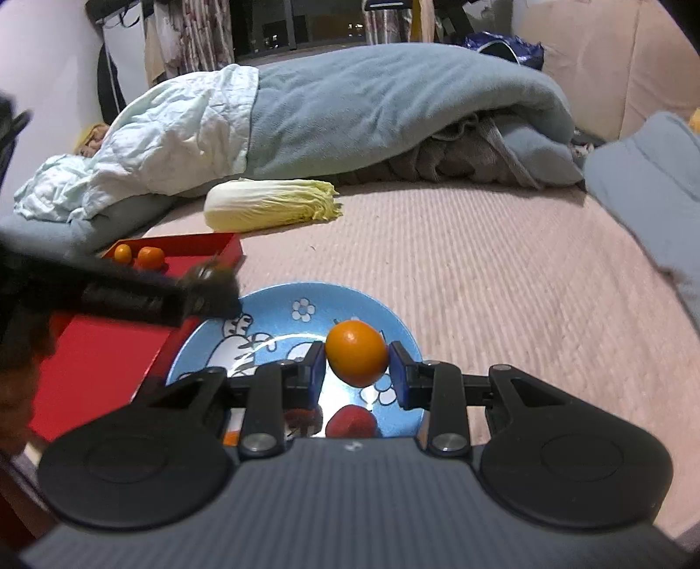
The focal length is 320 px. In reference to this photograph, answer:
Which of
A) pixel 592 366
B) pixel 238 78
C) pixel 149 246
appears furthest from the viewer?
pixel 238 78

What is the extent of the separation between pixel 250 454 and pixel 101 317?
82mm

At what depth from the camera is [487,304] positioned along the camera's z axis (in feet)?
0.97

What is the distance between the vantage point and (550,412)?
0.06 m

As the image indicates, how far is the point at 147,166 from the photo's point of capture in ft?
1.57

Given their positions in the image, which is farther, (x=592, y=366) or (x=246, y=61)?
(x=246, y=61)

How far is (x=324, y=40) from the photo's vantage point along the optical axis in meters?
2.06

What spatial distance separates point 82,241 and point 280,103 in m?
0.47

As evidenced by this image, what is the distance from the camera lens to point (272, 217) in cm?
45.9

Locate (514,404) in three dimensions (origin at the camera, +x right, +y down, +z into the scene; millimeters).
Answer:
(39, 33, 68)

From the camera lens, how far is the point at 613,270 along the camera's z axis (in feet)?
0.99

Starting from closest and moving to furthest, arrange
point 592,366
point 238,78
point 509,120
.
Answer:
1. point 592,366
2. point 509,120
3. point 238,78

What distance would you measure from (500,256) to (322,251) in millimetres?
216

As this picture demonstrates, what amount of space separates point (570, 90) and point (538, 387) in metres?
1.30

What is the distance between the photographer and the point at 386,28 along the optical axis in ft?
5.61

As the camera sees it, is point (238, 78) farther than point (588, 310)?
Yes

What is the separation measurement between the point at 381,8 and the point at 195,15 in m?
1.48

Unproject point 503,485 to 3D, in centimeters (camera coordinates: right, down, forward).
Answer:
(2.5, 3.6, 4.2)

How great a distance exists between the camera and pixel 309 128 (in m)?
0.49

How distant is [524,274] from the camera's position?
32.3 centimetres

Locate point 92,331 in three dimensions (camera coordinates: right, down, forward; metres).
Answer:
(-0.334, 0.079, 0.309)

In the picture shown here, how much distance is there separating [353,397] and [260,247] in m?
0.27

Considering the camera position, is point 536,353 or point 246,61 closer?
point 536,353
